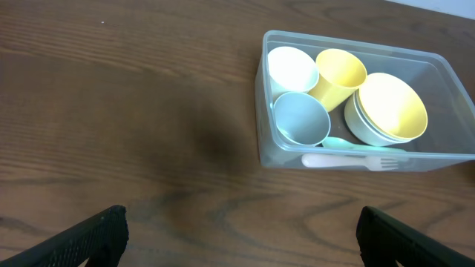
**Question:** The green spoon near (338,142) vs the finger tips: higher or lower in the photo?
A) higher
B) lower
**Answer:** A

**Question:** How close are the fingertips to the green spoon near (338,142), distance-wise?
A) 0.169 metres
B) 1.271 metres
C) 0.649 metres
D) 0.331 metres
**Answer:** D

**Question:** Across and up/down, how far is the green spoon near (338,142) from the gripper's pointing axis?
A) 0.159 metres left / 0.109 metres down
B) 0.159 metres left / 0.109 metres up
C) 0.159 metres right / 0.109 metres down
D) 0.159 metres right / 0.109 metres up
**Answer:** C

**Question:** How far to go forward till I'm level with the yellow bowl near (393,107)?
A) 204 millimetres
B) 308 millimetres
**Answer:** B

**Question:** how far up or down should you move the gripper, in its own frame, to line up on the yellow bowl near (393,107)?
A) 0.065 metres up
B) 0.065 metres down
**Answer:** B

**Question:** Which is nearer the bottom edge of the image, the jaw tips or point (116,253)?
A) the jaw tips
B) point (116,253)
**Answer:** B

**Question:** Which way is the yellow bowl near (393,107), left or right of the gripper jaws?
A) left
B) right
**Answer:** B

